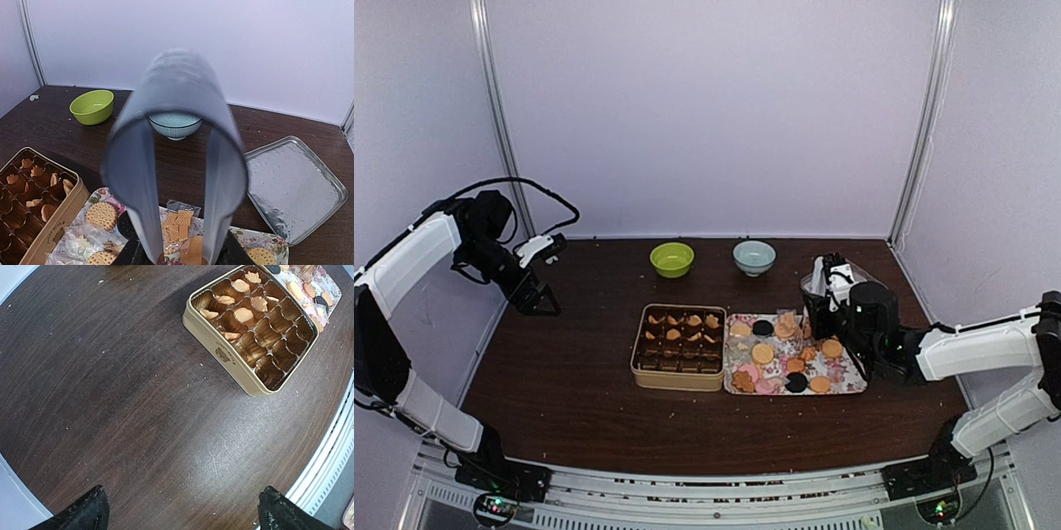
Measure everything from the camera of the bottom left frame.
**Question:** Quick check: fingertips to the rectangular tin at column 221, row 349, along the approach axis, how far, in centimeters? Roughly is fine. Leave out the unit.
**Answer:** 20

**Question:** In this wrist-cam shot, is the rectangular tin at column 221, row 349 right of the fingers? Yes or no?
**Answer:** Yes.

